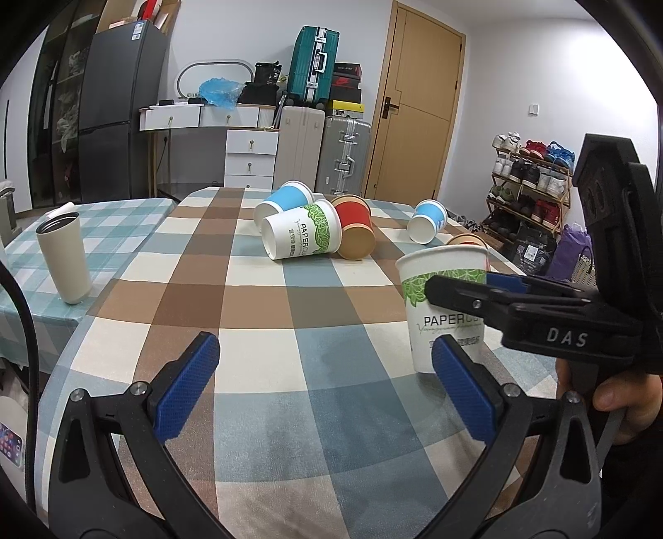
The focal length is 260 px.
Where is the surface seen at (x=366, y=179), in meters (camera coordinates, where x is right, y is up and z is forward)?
(0.406, 0.787, 2.380)

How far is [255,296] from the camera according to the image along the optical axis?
247 millimetres

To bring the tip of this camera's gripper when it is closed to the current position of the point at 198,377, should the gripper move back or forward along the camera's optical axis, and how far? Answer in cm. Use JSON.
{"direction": "back", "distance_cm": 4.4}

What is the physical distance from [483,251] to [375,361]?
0.121 metres

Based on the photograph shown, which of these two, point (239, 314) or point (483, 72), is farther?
point (483, 72)

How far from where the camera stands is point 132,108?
111.0 cm

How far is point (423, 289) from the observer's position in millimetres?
156

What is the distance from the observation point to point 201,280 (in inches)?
9.91

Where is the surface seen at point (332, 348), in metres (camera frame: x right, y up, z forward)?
(0.006, -0.073, 0.204)

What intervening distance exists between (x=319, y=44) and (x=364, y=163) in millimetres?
977

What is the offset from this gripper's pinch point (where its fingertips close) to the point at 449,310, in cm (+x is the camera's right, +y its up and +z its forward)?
(8.0, 0.3, 1.6)

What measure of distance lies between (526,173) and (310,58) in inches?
66.75

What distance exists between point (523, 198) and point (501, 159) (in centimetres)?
37.1

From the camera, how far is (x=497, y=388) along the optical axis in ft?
0.216

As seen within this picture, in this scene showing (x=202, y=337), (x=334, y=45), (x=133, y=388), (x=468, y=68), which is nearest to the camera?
(x=133, y=388)

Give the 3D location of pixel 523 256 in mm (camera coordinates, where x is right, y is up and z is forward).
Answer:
(1260, 28, 1263)

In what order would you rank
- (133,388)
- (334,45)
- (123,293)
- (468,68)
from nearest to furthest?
1. (133,388)
2. (123,293)
3. (334,45)
4. (468,68)

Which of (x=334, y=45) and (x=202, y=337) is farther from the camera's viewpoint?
(x=334, y=45)

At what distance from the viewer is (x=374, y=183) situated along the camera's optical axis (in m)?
2.419

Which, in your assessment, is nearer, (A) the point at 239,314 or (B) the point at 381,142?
(A) the point at 239,314

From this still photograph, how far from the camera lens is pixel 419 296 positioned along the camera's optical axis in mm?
159

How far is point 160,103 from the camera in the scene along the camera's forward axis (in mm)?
1225

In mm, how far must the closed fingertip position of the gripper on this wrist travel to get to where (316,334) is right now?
91

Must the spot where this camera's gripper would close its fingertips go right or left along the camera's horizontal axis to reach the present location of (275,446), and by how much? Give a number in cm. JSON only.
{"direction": "left", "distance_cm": 3.0}

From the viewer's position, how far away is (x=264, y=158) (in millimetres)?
1601

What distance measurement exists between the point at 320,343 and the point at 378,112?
2.413 metres

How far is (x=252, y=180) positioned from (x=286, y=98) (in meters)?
0.635
